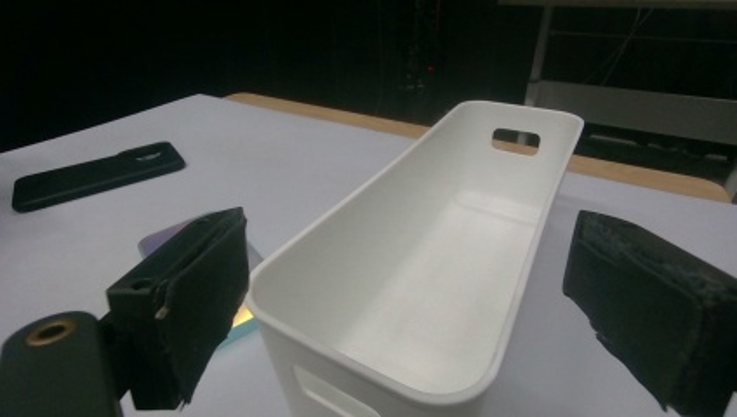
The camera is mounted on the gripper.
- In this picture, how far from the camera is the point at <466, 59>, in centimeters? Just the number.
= 183
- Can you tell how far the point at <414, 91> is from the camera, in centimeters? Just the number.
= 195
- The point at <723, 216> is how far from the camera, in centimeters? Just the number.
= 34
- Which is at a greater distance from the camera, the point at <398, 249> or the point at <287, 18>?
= point at <287, 18>
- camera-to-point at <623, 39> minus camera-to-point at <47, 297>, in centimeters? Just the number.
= 123
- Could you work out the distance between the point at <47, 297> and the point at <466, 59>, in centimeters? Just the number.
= 189
